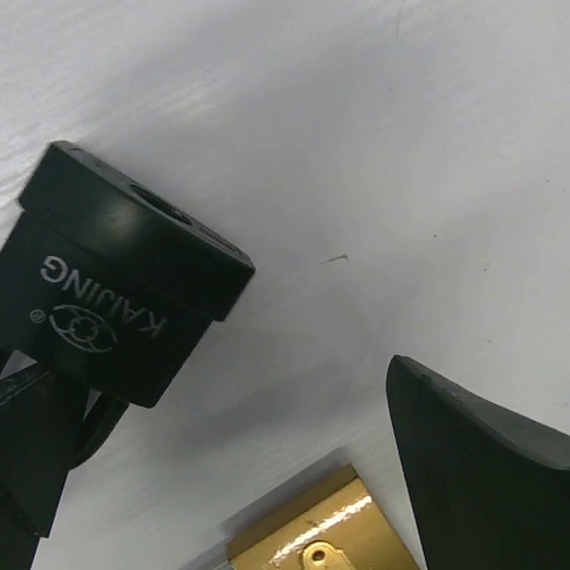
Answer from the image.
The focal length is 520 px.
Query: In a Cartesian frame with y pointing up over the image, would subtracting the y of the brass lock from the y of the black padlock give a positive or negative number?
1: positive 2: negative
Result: 1: positive
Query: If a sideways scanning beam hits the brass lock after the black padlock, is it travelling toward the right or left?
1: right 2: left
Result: 1: right
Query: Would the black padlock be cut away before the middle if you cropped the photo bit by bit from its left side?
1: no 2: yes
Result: 2: yes
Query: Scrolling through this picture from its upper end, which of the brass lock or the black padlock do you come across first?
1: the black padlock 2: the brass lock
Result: 1: the black padlock
